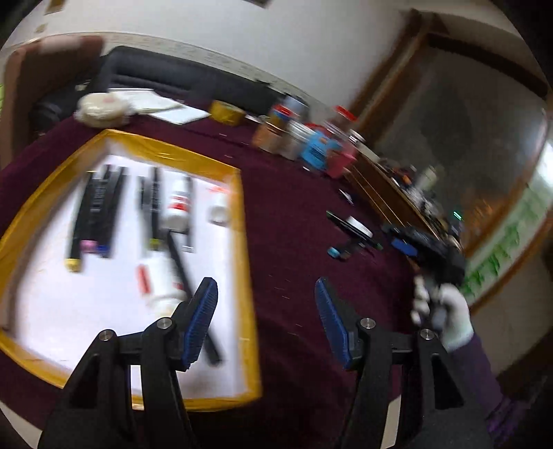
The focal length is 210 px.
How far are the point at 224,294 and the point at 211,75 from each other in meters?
1.600

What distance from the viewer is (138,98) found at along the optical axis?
0.445m

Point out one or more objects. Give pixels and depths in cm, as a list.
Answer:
- dark red cloth (294, 214): 41.0 cm

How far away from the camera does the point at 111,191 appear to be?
207 millimetres

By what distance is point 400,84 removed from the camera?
46.68 inches

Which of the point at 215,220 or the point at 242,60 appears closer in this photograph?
the point at 215,220

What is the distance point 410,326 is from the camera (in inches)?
13.31

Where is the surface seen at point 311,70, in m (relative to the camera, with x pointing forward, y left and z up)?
(1.479, -0.398, 1.380)

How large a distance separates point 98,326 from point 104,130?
372mm

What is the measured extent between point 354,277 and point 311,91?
186.0 cm

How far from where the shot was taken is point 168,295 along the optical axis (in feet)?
0.488

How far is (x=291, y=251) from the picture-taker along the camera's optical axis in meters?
0.326

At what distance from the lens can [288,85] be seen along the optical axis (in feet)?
5.161

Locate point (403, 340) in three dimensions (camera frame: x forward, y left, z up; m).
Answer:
(0.065, -0.056, -0.047)

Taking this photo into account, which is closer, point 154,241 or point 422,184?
point 154,241

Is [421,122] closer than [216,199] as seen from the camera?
No

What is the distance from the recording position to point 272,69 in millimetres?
1451

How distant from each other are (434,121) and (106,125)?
181.8 centimetres
